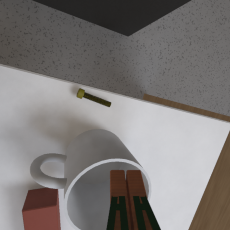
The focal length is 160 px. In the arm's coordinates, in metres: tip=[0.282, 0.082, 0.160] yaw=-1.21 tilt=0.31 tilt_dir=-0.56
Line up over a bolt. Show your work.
Bolt: pixel (92, 97)
Spot straight below the gripper: (93, 120)
Gap right in the image ~ -0.001 m
Gap up in the image ~ 0.032 m
Image right, in the arm's axes = (cos(yaw), sin(yaw)) = (cos(-1.21), sin(-1.21)) = (0.353, -0.936)
Image up, in the arm's axes = (-sin(yaw), cos(yaw)) = (0.936, 0.353)
Move = gap right * image right + gap up * image up = -0.001 * (0.353, -0.936) + 0.032 * (0.936, 0.353) = (0.030, 0.012) m
Target = tip + move = (0.282, 0.082) + (0.030, 0.012) = (0.312, 0.094) m
Length of the move = sqrt(0.030**2 + 0.012**2) = 0.032 m
Lined up already (within 0.02 m)? 0.032 >= 0.02, so no
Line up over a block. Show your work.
Block: pixel (41, 209)
Spot straight below the gripper: (93, 120)
Gap right in the image ~ -0.072 m
Gap up in the image ~ -0.097 m
Image right, in the arm's axes = (cos(yaw), sin(yaw)) = (cos(-1.21), sin(-1.21)) = (0.353, -0.936)
Image up, in the arm's axes = (-sin(yaw), cos(yaw)) = (0.936, 0.353)
Move = gap right * image right + gap up * image up = -0.072 * (0.353, -0.936) + (-0.097) * (0.936, 0.353) = (-0.116, 0.033) m
Target = tip + move = (0.282, 0.082) + (-0.116, 0.033) = (0.166, 0.115) m
Length of the move = sqrt((-0.116)**2 + 0.033**2) = 0.121 m
Lined up already (within 0.02 m)? 0.121 >= 0.02, so no
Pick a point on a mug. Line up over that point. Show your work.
Mug: pixel (92, 183)
Spot straight below the gripper: (93, 120)
Gap right in the image ~ -0.005 m
Gap up in the image ~ -0.098 m
Image right, in the arm's axes = (cos(yaw), sin(yaw)) = (cos(-1.21), sin(-1.21)) = (0.353, -0.936)
Image up, in the arm's axes = (-sin(yaw), cos(yaw)) = (0.936, 0.353)
Move = gap right * image right + gap up * image up = -0.005 * (0.353, -0.936) + (-0.098) * (0.936, 0.353) = (-0.093, -0.030) m
Target = tip + move = (0.282, 0.082) + (-0.093, -0.030) = (0.189, 0.052) m
Length of the move = sqrt((-0.093)**2 + (-0.030)**2) = 0.098 m
Lined up already (within 0.02 m)? 0.098 >= 0.02, so no
